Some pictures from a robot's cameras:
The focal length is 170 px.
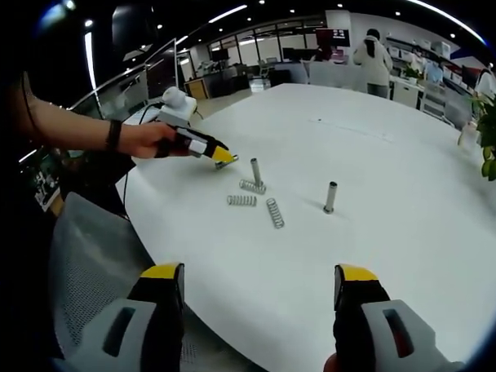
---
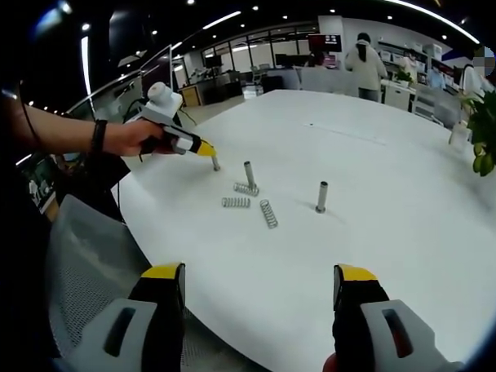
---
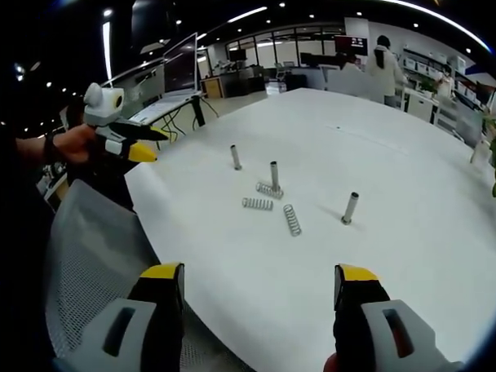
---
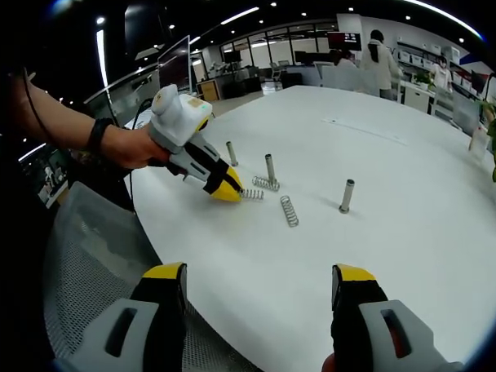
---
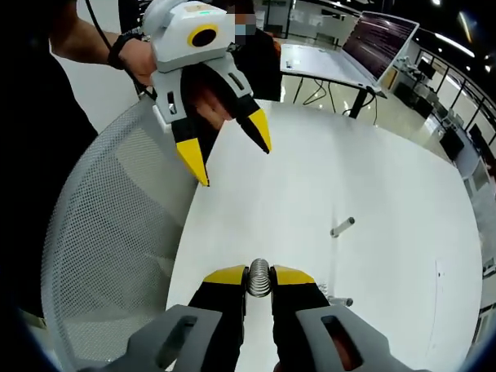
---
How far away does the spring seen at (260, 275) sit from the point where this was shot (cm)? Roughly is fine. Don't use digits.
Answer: ten centimetres
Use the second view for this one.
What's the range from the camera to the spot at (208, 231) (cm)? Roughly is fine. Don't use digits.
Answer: twenty-eight centimetres
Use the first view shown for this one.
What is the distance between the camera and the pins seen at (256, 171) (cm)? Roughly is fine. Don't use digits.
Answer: thirty-one centimetres
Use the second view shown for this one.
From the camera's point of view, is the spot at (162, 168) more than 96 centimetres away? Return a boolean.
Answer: false
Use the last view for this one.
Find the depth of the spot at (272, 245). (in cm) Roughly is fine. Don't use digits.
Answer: twenty-four centimetres
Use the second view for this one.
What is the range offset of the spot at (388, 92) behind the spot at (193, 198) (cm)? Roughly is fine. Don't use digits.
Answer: one hundred thirty-three centimetres
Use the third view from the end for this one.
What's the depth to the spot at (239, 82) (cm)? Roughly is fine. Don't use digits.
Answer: four hundred sixty-one centimetres
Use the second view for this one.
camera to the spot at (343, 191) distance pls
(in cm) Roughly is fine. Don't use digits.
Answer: twenty-nine centimetres
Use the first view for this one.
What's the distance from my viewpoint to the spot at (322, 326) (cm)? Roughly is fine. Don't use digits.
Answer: thirteen centimetres
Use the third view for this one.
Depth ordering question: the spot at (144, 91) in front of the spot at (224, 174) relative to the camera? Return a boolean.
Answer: false
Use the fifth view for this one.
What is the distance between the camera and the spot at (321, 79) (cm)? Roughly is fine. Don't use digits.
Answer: thirty-two centimetres
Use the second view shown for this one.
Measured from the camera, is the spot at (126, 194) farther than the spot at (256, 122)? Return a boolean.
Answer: false
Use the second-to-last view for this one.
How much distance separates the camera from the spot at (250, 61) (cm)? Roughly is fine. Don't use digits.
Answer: four hundred eighty-one centimetres
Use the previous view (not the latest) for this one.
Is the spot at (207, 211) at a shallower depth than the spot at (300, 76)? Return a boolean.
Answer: true
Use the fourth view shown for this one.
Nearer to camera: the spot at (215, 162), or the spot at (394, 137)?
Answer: the spot at (215, 162)
